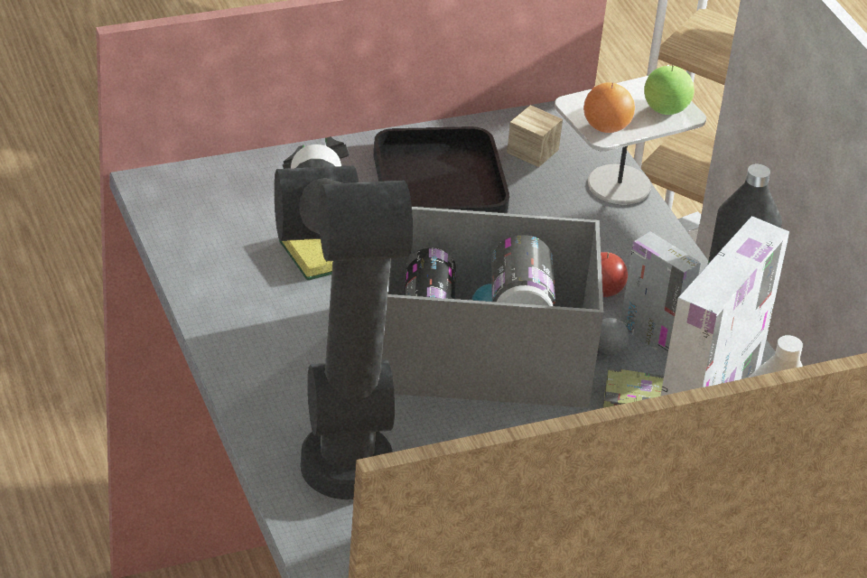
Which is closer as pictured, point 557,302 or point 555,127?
point 557,302

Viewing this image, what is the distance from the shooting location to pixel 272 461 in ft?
9.747

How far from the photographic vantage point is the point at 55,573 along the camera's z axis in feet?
13.081

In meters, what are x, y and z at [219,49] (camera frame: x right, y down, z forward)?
(-0.318, -0.355, 3.363)

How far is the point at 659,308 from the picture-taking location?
3158 mm

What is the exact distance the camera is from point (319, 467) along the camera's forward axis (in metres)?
2.918

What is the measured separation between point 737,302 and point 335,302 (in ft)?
1.659

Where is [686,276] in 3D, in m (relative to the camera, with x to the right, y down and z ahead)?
(0.346, -0.017, 3.103)

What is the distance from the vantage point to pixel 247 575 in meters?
4.015

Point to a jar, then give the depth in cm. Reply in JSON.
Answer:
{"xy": [523, 272], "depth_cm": 304.6}

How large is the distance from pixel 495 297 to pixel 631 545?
0.526 metres

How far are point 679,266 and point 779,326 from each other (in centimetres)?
72.0

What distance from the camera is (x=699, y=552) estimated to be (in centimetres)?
268.2

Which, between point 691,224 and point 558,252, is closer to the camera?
point 558,252

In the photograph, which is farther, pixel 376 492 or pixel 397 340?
pixel 397 340

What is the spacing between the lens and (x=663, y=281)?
3.129 m

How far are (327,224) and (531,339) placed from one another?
47.3 centimetres

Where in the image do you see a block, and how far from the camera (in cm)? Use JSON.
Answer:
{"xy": [534, 135], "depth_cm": 349.3}

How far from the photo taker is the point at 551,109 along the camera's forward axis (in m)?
3.645
